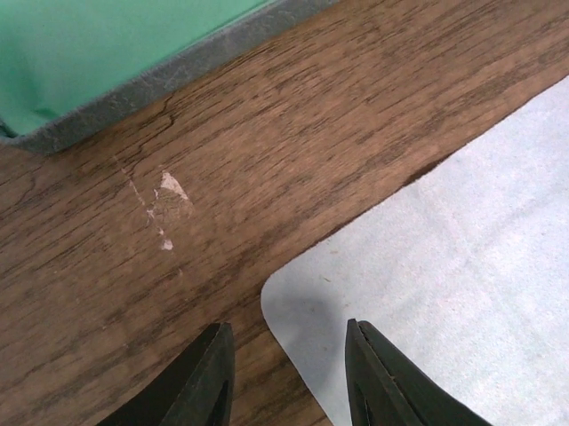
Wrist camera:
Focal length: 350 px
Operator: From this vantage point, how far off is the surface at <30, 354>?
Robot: Somewhere near 10.1 centimeters.
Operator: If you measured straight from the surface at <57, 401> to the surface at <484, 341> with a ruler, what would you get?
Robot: 12.9 centimeters
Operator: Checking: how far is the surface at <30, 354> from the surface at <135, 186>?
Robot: Best guess: 5.8 centimeters.
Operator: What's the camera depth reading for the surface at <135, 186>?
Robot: The camera is 10.5 centimeters from the surface at <135, 186>.
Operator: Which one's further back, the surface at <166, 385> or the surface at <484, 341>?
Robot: The surface at <484, 341> sits farther back.
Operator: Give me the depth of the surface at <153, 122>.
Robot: Estimated at 10.6 centimeters.
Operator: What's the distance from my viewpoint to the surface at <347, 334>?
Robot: 10.4 centimeters or so.
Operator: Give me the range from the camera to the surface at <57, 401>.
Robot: Around 10.1 centimeters.
